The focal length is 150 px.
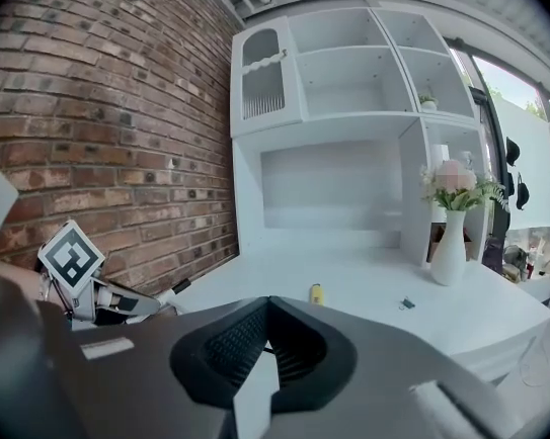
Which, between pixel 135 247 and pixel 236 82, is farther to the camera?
pixel 236 82

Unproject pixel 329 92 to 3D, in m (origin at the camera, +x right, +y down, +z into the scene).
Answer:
(0.284, -0.653, 0.631)

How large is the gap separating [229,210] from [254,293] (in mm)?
522

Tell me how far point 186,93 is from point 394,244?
1.130m

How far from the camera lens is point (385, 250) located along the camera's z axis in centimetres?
59.1

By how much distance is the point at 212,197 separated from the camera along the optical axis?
0.665 metres

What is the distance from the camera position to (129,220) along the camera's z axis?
33.1cm

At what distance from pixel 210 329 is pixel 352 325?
72 mm

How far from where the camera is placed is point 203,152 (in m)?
0.599

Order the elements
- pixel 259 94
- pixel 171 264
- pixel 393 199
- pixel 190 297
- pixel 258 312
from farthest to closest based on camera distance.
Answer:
pixel 393 199
pixel 259 94
pixel 171 264
pixel 190 297
pixel 258 312

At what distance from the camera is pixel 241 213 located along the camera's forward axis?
0.643 metres

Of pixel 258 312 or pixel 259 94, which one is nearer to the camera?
pixel 258 312

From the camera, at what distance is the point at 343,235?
692 mm

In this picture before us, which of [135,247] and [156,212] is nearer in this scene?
[135,247]

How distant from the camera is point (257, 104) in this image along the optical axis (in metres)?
0.523

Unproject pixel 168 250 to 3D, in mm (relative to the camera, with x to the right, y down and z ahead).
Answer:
(-367, 106, 455)

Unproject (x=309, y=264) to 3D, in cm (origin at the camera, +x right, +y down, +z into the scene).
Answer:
(12.3, 16.1, 52.5)

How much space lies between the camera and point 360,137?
0.585 metres

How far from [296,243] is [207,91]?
88.3cm

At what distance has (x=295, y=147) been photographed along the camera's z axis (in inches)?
32.08

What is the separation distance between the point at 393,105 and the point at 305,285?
79.5cm

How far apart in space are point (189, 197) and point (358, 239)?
2.487ft

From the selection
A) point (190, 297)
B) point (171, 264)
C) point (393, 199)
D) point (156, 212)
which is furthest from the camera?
point (393, 199)
